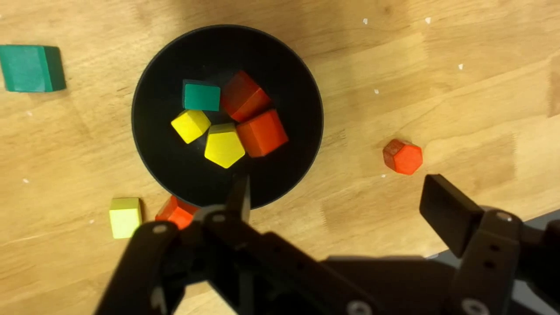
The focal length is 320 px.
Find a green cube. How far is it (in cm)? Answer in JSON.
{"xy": [32, 62], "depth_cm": 28.2}
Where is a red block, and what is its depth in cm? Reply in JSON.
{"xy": [261, 132], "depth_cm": 32.4}
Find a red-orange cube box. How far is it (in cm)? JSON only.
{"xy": [177, 211], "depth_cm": 34.2}
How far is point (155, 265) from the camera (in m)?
0.09
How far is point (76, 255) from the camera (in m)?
0.37
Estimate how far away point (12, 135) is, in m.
0.32
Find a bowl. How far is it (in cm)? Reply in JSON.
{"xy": [220, 49], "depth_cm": 31.3}
